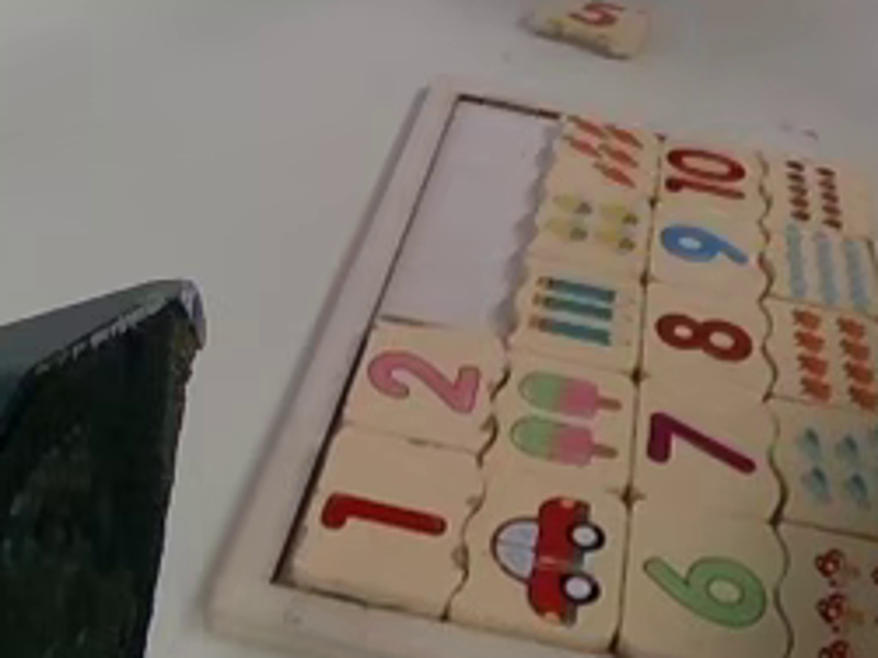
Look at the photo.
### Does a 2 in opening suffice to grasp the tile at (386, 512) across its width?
yes

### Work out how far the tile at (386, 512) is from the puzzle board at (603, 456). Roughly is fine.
2 in

